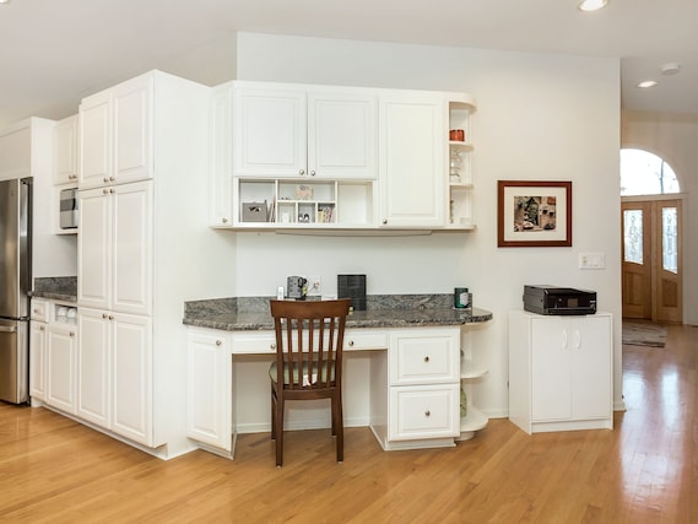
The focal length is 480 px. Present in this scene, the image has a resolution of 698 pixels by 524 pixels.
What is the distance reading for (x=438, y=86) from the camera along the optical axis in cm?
356

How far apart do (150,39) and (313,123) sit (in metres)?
1.47

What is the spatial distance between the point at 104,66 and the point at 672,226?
8125 millimetres

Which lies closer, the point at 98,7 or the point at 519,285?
the point at 98,7

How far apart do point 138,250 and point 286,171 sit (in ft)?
3.29

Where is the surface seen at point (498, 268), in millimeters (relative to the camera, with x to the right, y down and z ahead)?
(1114, 46, 3651)

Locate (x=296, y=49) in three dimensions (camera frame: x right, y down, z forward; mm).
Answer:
(-369, -1475, 3355)

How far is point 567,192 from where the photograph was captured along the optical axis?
374 centimetres

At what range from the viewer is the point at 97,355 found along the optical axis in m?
3.06

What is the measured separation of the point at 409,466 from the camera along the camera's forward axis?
273 centimetres

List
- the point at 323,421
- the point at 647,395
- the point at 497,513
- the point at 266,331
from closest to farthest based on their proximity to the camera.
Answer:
1. the point at 497,513
2. the point at 266,331
3. the point at 323,421
4. the point at 647,395

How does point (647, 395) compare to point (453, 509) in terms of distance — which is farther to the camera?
point (647, 395)

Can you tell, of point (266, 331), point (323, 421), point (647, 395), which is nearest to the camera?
point (266, 331)

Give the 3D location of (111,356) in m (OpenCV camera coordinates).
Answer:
(-1.48, 0.59, 2.96)

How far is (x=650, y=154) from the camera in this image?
7810 mm

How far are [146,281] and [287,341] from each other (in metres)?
0.89

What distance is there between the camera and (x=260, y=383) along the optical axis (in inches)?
129

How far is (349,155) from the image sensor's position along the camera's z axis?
308 centimetres

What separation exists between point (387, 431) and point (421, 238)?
136cm

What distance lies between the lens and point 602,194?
3829 mm

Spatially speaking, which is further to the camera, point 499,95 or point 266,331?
point 499,95

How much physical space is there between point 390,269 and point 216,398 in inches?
58.0

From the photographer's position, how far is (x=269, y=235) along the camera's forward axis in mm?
3324
